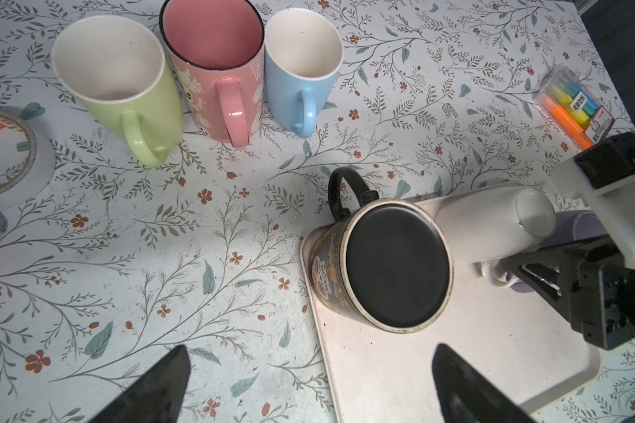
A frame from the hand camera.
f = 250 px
If this picture were rotated 90 degrees clockwise, which of the white mug at (x=491, y=227) or the green mug at (x=119, y=75) would be further left?
the white mug
If a tool sweeps the green mug at (x=119, y=75) leftward in the camera image, does the green mug at (x=119, y=75) get closer to the white mug at (x=491, y=227)?
no
Taking image rows numbered from the bottom, is the row of the white mug at (x=491, y=227) minus the row of the green mug at (x=119, y=75) negative or positive?
negative
Working rightmost-first in the camera view, which should be grasped before the other, the white mug at (x=491, y=227) or the green mug at (x=119, y=75)?
the white mug
